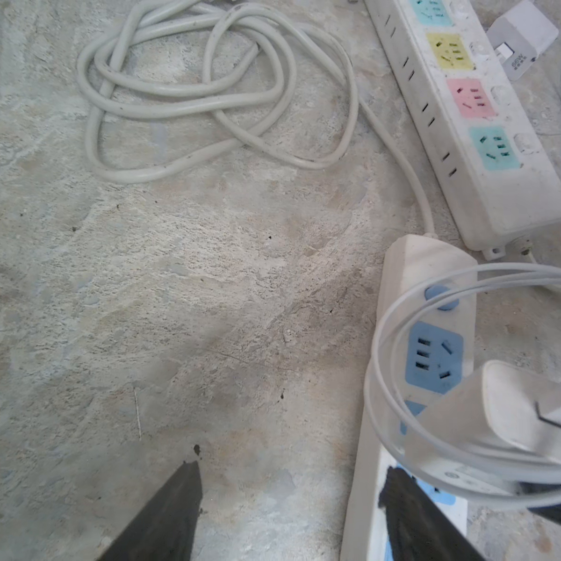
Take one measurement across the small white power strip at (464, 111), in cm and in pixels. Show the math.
Actual span ≈ 8.2 cm
Edge pixels: (419, 135), (512, 88)
Apparent span = √((512 - 419)² + (135 - 88)²) = 104 px
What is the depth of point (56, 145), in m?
0.187
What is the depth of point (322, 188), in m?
0.223
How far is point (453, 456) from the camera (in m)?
0.103
